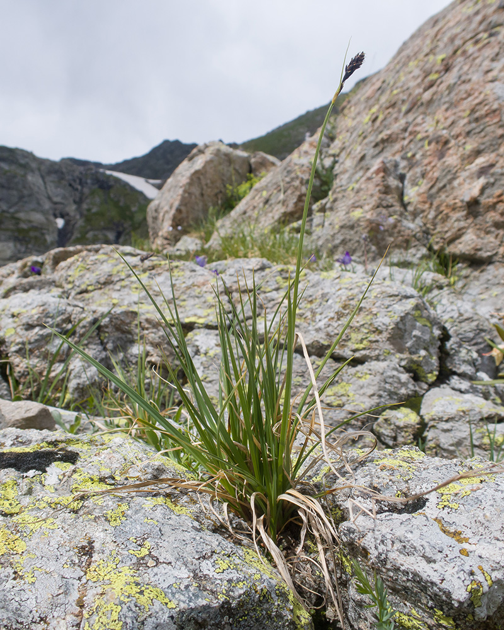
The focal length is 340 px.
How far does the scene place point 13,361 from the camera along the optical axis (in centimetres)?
293

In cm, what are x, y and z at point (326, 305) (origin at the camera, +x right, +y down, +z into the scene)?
(67, -9, 312)

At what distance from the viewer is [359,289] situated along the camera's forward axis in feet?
10.0

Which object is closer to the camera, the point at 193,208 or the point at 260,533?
the point at 260,533

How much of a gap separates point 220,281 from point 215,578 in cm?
307

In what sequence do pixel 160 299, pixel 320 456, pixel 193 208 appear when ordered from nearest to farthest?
pixel 320 456 → pixel 160 299 → pixel 193 208

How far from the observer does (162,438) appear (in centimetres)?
213

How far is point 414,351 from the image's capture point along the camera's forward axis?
2771mm

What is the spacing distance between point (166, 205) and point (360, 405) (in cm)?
888

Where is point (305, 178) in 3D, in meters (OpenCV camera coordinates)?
(1.04, -2.63, 6.61)

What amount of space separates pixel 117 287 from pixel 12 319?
1.03 m

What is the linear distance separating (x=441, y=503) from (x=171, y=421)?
4.62ft

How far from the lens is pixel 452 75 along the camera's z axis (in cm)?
506

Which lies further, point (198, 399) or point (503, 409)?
point (503, 409)

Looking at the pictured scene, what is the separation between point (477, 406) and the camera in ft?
8.12

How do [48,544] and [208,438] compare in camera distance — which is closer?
[48,544]

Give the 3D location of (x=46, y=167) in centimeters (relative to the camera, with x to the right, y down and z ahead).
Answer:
(-2564, -1839, 4284)

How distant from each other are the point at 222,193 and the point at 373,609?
33.1 feet

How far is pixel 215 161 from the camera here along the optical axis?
32.6 feet

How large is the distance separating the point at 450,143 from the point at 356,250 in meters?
1.87

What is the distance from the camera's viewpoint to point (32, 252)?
35.6 meters

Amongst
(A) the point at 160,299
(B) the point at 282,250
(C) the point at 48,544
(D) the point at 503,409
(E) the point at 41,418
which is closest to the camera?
(C) the point at 48,544

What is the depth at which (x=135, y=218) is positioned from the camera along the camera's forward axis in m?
39.9
